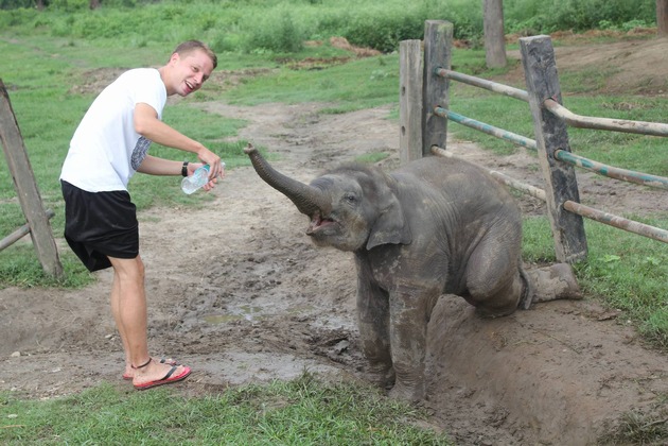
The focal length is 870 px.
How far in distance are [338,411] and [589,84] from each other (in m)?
11.3

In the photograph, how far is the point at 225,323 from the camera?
7035mm

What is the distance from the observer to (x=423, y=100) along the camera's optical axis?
801 centimetres

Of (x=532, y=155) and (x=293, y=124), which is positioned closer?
(x=532, y=155)

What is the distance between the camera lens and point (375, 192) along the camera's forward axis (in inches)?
198

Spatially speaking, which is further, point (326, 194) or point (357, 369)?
point (357, 369)

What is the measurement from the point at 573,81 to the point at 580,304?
979 centimetres

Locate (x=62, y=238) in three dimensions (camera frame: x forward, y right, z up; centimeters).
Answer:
(837, -260, -15)

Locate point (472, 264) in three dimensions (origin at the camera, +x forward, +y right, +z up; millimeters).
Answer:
(5535, 876, -265)

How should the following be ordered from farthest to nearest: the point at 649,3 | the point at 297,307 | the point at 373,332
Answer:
the point at 649,3
the point at 297,307
the point at 373,332

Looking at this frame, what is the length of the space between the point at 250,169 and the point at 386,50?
56.7ft

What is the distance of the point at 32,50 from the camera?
1276 inches

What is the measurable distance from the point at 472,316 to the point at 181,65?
8.62 feet

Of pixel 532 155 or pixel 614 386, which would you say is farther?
pixel 532 155

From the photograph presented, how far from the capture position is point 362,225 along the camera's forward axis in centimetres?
490

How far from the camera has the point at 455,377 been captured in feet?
19.3

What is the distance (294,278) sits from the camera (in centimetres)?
789

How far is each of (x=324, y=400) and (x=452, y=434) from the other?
926 mm

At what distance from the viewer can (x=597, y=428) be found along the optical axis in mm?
4809

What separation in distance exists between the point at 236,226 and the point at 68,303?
2.53 meters

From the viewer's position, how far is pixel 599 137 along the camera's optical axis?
35.5ft

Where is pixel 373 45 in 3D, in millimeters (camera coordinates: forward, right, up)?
(28156, 1280, 5718)

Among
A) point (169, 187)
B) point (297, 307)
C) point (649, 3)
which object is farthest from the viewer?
point (649, 3)
